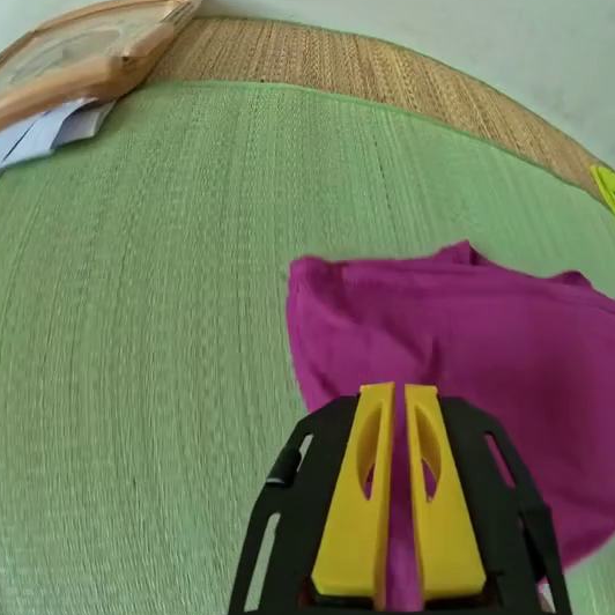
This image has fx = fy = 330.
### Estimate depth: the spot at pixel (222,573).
7.1 inches

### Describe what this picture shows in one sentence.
A black and yellow gripper is held over a folded purple cloth on a green woven mat with a tan border, with a wooden-edged object and some papers at the upper left.

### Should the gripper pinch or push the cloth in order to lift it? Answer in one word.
Pinch

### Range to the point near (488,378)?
11.0 inches

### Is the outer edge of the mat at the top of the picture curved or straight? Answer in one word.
Curved

